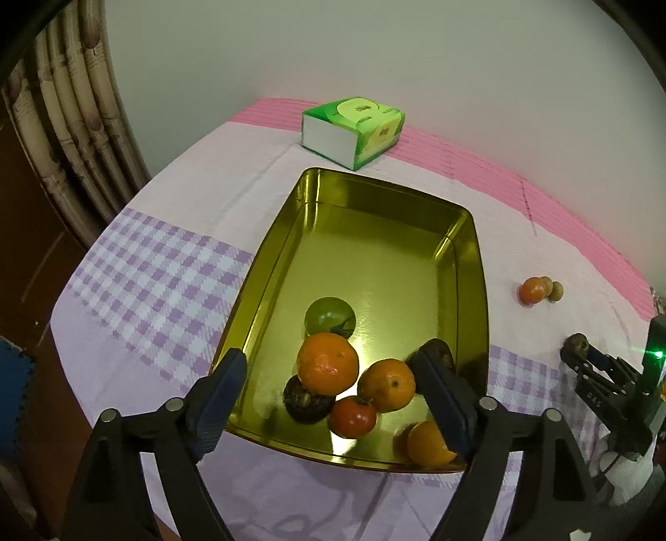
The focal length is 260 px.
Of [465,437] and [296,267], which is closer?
[465,437]

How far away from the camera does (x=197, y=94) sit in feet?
1.59

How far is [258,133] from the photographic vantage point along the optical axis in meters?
0.36

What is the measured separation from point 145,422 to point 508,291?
0.32 metres

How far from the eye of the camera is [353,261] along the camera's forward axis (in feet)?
0.79

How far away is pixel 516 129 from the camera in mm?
326

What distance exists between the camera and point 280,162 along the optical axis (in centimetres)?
31.9

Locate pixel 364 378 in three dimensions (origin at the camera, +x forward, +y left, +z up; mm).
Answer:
(170, -23, -67)

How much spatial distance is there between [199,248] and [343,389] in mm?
194

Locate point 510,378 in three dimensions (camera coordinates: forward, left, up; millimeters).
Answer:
(192, -173, -92)

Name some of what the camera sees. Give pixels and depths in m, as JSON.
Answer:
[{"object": "dark round fruit", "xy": [306, 401], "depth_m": 0.155}, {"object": "red tomato", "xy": [353, 416], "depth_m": 0.147}, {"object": "gold tin", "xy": [266, 266], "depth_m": 0.201}]

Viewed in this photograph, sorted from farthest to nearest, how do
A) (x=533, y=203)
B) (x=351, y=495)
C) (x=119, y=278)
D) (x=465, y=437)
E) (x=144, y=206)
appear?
(x=533, y=203) → (x=144, y=206) → (x=119, y=278) → (x=351, y=495) → (x=465, y=437)

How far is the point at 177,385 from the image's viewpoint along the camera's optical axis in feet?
0.55

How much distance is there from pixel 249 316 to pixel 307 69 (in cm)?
50.4

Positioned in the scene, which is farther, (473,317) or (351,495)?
(473,317)

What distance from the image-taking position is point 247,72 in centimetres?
41.3

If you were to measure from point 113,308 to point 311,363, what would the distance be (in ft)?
0.71

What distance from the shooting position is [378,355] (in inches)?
7.79
